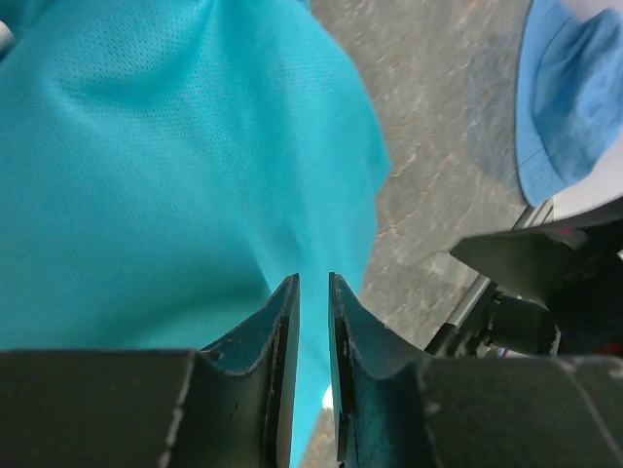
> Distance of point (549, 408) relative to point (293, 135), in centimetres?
14.2 centimetres
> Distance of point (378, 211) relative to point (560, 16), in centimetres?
41.4 centimetres
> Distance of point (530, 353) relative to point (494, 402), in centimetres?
46.4 centimetres
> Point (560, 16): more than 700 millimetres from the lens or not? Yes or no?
no
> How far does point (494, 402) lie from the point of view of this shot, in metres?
0.031 metres
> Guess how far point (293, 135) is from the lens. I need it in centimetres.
15.8 centimetres
